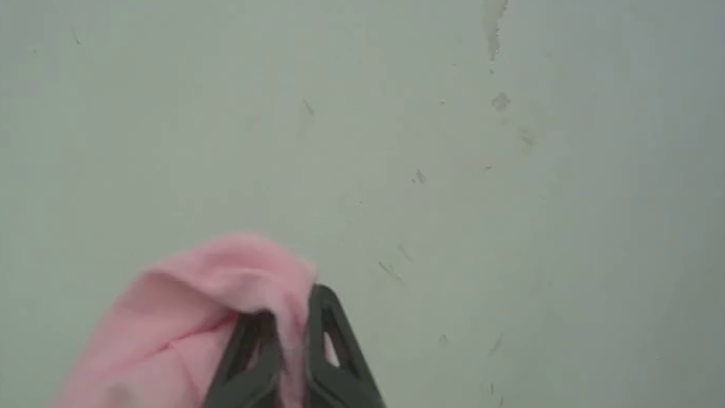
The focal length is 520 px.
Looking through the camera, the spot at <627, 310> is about 57.1 cm away.
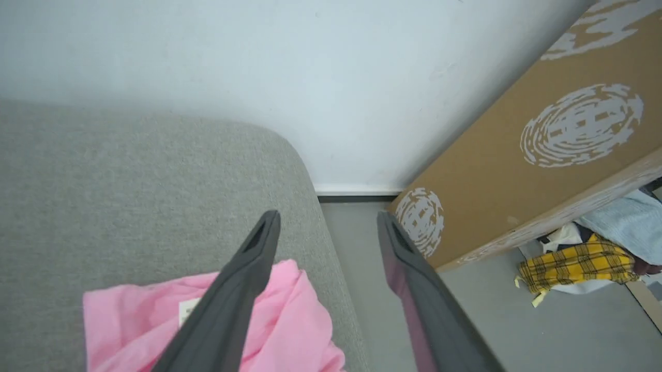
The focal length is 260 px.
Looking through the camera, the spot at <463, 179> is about 53.1 cm away.
